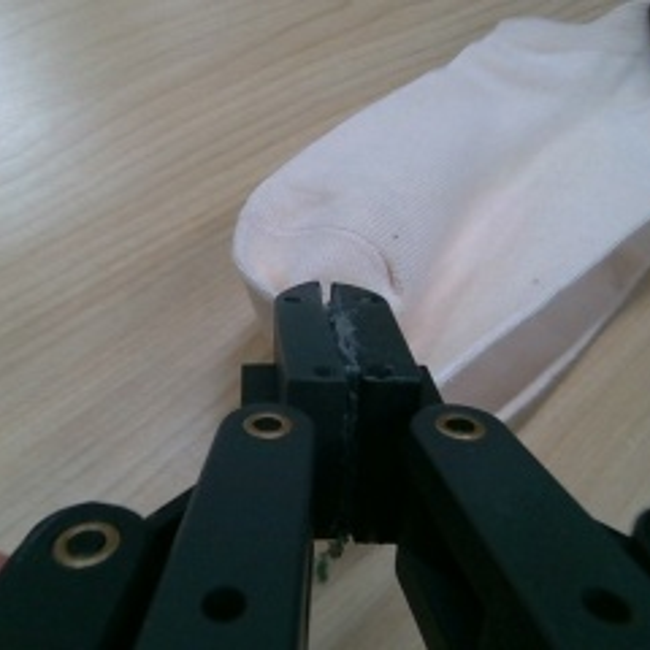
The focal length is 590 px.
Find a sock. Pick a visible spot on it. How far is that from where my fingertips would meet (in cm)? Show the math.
Where the fingertips would meet: at (318, 364), depth ≈ 11.4 cm
Sock: at (502, 193), depth ≈ 15.7 cm
Ahead = object depth - fingertip depth = 15.7 - 11.4 = 4.3 cm
Right of the fingertips ≈ 5.3 cm
Down from the fingertips ≈ -4.3 cm
Straight-line distance = sqrt(ahead^2 + right^2 + down^2) = sqrt(4.3^2 + 5.3^2 + (-4.3)^2) = 8.1 cm
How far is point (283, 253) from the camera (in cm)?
12.1
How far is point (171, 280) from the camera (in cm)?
16.5
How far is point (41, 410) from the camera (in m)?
0.139
